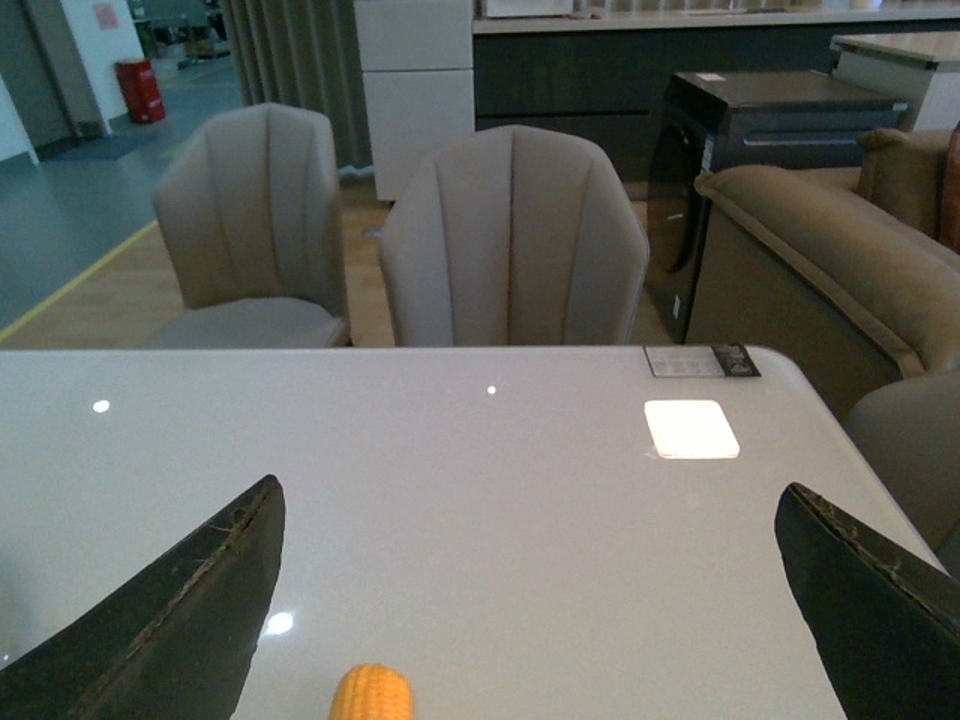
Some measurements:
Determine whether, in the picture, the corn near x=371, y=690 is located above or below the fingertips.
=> Below.
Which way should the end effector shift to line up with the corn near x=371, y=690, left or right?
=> Left.
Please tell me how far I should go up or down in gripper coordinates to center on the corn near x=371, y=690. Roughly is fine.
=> Down: 26 cm.
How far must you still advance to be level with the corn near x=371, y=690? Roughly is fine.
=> Roughly 13 cm.
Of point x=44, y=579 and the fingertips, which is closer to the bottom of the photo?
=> Point x=44, y=579.
